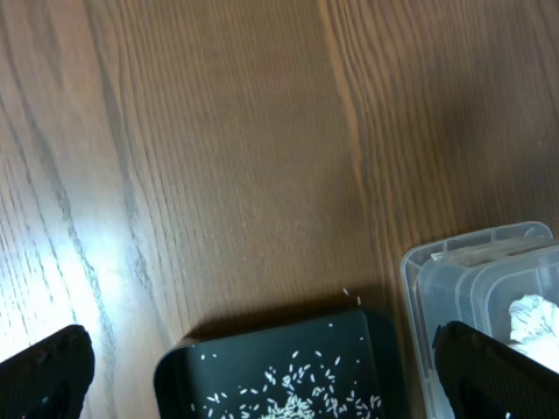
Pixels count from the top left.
1. What's the spacing between the jaw tips and the shallow black rectangular tray at pixel (213, 368)?
24.8 cm
